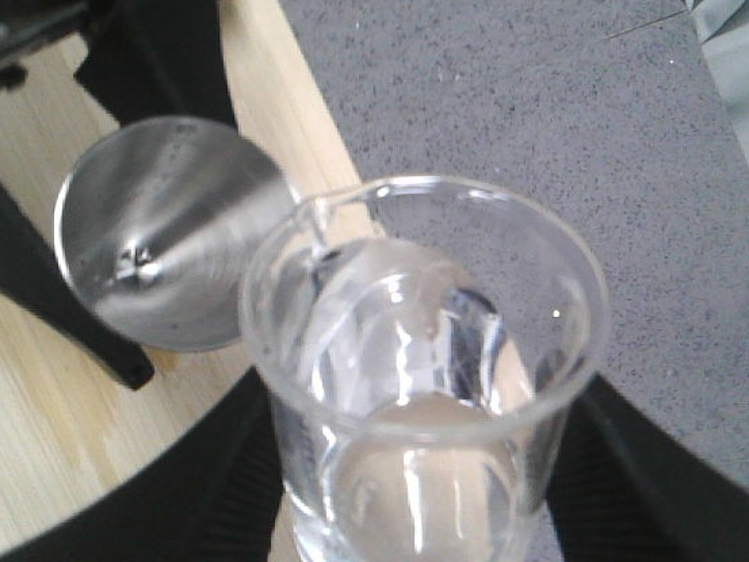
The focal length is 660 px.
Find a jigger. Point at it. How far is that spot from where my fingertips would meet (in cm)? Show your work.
Where the fingertips would meet: pixel (427, 403), depth ~ 11.7 cm
Jigger: pixel (167, 209), depth ~ 13.7 cm
Forward = object depth - fingertip depth = 13.7 - 11.7 = 2.0 cm
Right of the fingertips ~ -5.3 cm
Down from the fingertips ~ -3.5 cm
Straight-line distance = sqrt(forward**2 + right**2 + down**2) = sqrt(2.0**2 + (-5.3)**2 + (-3.5)**2) = 6.7 cm
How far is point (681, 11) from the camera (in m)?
0.498
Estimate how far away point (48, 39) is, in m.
0.147
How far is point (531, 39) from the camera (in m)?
0.414
